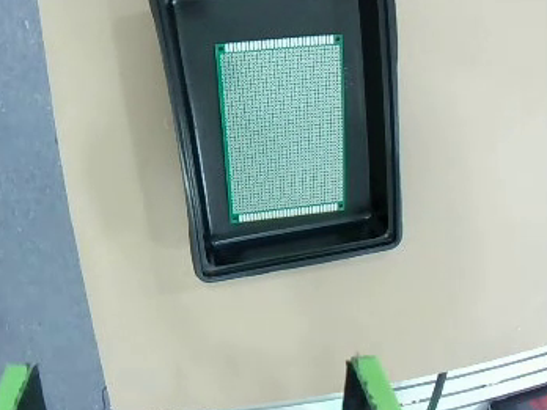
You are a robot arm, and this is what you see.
**Give me the direct distance from the spot at 469,90 to the spot at 376,96. Report lengths in cm. Round it.**
roughly 8 cm

**How long would a straight line from the thin green rectangular circuit board at pixel 283,129 to the spot at 150,46 be? Report lengths in cm. Round it.**
10 cm or so.

**Find the depth of the thin green rectangular circuit board at pixel 283,129. Report lengths in cm. Round it.**
Roughly 36 cm.

**distance camera the spot at 381,324
Report lengths in cm. Round it.**
The camera is 44 cm from the spot at 381,324.

**Roughly how far is the spot at 503,303 from the spot at 117,215 in the actual scene? Report lengths in cm. Round it.**
Around 33 cm, point to point.

**Would you say the spot at 469,90 is behind the spot at 503,303, depth-wise, from the camera's view? (Y/N)**
N

